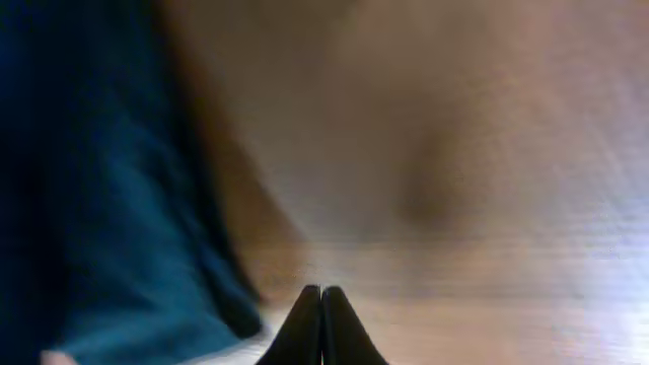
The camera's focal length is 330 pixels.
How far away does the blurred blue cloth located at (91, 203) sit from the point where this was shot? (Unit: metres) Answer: 0.170 metres.
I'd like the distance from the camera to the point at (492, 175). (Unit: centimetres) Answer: 9.2 centimetres.
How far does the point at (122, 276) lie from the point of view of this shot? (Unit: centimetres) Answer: 17.6 centimetres.
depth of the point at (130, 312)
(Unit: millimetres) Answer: 181 millimetres.
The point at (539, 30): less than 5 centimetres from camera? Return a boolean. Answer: False
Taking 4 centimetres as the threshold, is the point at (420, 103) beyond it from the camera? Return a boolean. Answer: True
